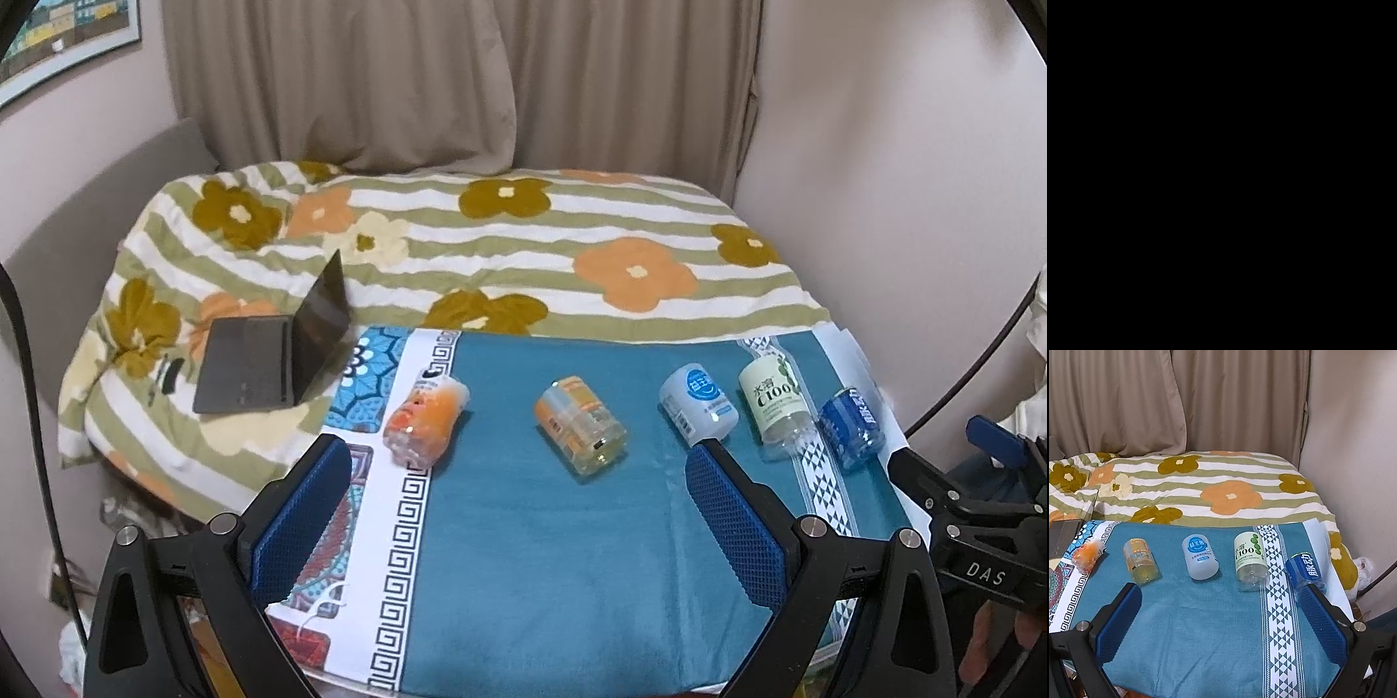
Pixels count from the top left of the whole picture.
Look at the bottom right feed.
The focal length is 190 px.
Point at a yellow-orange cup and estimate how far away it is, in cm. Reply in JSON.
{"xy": [1140, 559], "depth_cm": 33.6}
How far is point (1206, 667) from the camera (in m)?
0.248
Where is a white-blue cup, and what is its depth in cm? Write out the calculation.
Position in the image: (1199, 556)
Opposite edges: (1194, 534), (1206, 579)
Span in the image = sqrt((1206 - 1194)**2 + (579 - 534)**2) = 47 px
Real span ~ 9.2 cm
Distance from the camera = focal length * real span / span in the image = 190 * 9.2 / 47 = 37.2 cm
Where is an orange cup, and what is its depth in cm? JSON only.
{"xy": [1087, 557], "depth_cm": 34.7}
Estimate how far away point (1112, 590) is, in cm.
34.2
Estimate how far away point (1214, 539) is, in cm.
45.1
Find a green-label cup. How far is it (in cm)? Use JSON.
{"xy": [1249, 561], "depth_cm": 33.4}
